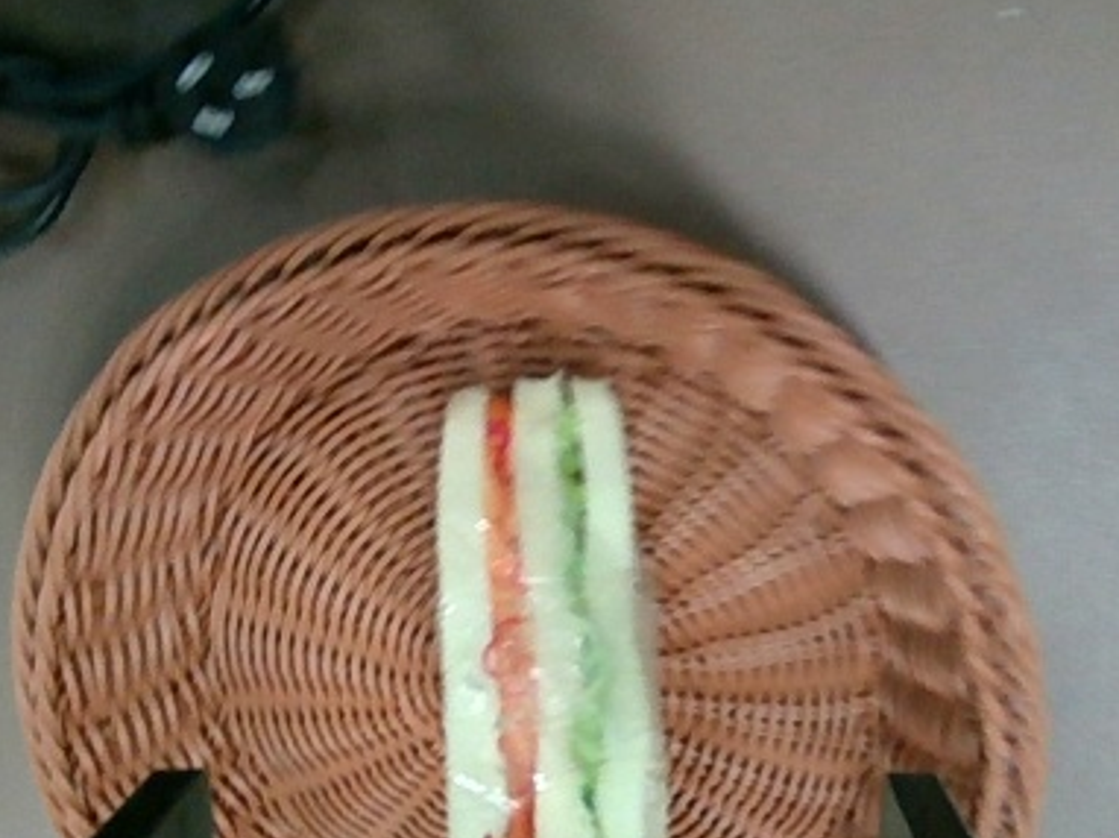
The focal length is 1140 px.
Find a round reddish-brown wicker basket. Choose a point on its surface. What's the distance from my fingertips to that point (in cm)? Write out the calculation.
Where the fingertips would meet: at (556, 789), depth: about 16.3 cm
Round reddish-brown wicker basket: at (227, 593), depth: about 36.4 cm
Ahead = object depth - fingertip depth = 36.4 - 16.3 = 20.1 cm
Right of the fingertips: about -12.1 cm
Down from the fingertips: about 0.1 cm
Straight-line distance = sqrt(ahead^2 + right^2 + down^2) = sqrt(20.1^2 + (-12.1)^2 + 0.1^2) = 23.5 cm
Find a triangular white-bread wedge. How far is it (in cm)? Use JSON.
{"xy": [473, 710], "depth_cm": 26.5}
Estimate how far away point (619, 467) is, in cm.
29.9
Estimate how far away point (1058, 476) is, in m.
0.33
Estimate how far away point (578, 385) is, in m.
0.31
